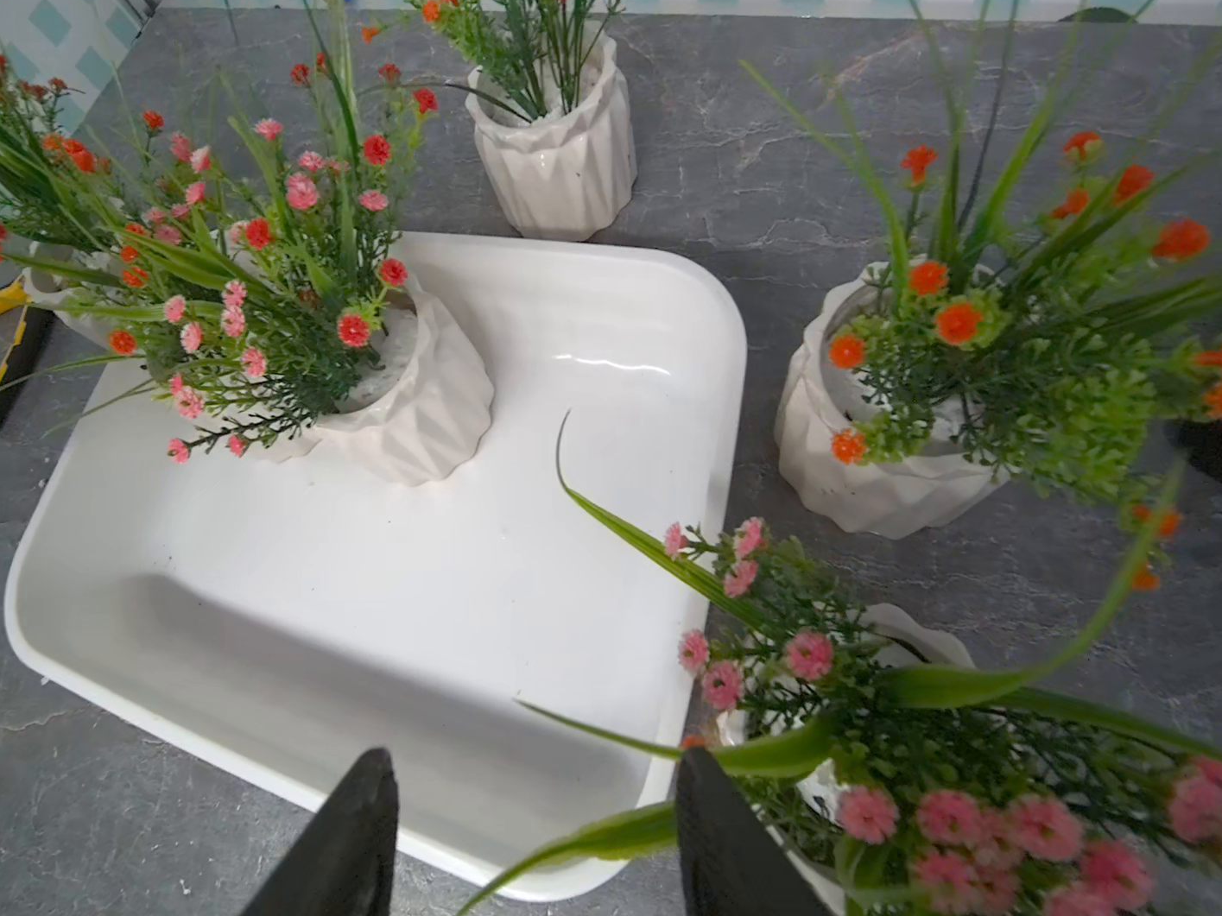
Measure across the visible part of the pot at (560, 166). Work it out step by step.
True size ≈ 8.4 cm
Edge pixels: (490, 182), (629, 121)
Apparent size = √((629 − 490)² + (182 − 121)²) = 152 px
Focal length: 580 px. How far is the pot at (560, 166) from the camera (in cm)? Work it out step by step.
Depth = focal length × true size / apparent size = 580 × 8.4 / 152 = 32.1 cm
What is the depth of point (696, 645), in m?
0.145
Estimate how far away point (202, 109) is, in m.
0.536
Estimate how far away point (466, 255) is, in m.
0.295
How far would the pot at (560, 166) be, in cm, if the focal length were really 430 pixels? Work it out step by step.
Depth = focal length × true size / apparent size = 430 × 8.4 / 152 = 23.8 cm
